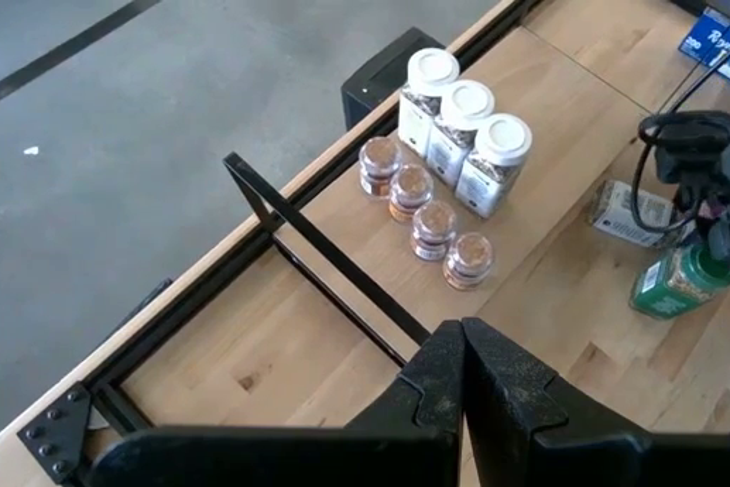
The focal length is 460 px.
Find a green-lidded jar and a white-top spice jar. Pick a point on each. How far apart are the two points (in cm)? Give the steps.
Green-lidded jar: pixel (682, 281), depth ≈ 41.4 cm
White-top spice jar: pixel (490, 170), depth ≈ 39.2 cm
Difference in the image plane ≈ 20.4 cm
Depth difference = 41.4 - 39.2 = 2.2 cm
Straight-line distance = sqrt(difference in the image plane^2 + depth difference^2) = sqrt(20.4^2 + 2.2^2) = 20.5 cm
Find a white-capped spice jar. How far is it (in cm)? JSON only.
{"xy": [434, 69], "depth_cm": 39.8}
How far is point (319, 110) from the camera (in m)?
1.611
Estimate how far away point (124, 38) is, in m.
1.717
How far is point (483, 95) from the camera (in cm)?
38.9
